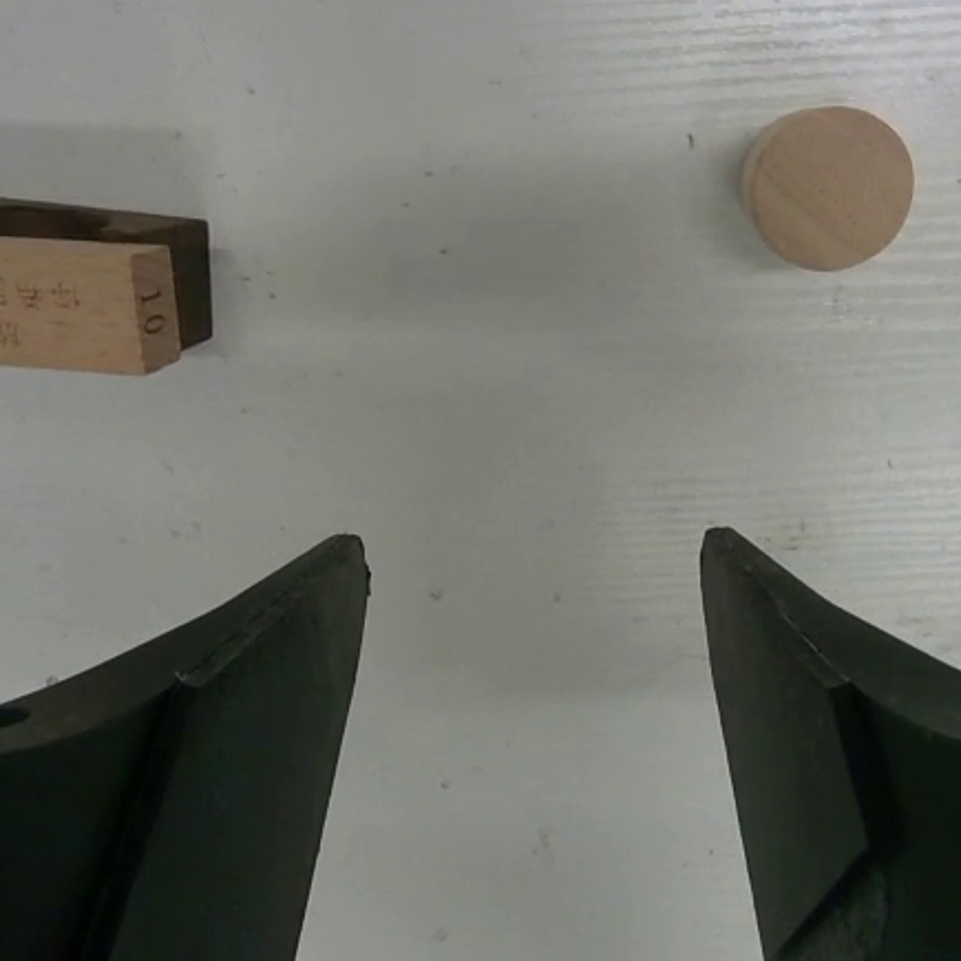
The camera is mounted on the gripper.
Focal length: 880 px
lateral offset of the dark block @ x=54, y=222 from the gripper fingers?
112 millimeters left
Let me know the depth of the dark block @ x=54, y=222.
approximately 200 millimeters
